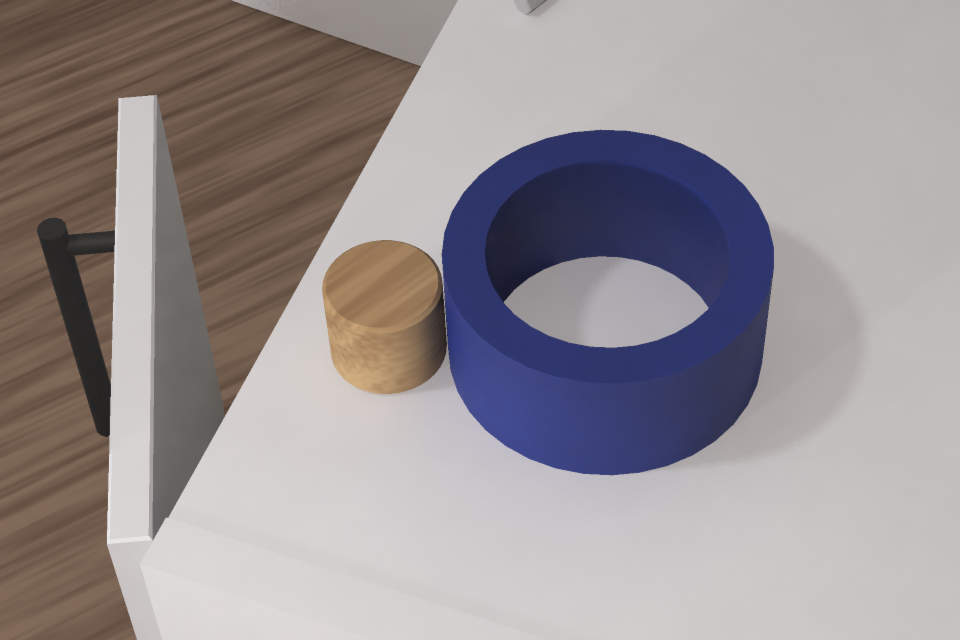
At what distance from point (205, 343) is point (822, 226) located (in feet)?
0.905

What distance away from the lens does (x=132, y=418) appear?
2.213 ft

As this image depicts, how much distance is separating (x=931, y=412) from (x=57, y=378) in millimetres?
427

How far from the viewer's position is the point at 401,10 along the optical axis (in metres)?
1.022

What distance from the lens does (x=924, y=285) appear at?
69.9cm

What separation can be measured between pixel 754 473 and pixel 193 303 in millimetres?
271

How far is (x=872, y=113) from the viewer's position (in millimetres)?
748

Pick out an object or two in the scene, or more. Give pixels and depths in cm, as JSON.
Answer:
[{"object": "cylinder", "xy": [385, 316], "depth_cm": 65.3}]

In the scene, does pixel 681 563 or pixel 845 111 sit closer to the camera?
pixel 681 563

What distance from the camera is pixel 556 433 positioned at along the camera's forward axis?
64.2 centimetres

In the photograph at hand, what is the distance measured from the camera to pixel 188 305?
81.0cm

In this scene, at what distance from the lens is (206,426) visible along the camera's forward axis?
83.8 cm

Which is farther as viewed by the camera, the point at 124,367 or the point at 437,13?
the point at 437,13

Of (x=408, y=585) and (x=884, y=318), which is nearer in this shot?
(x=408, y=585)

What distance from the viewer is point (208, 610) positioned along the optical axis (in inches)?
25.45

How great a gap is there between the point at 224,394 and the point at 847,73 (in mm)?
321

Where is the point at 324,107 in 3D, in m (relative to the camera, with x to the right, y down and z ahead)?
(-0.077, -0.105, 1.034)

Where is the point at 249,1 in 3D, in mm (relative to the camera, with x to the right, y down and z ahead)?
(-118, -163, 1073)
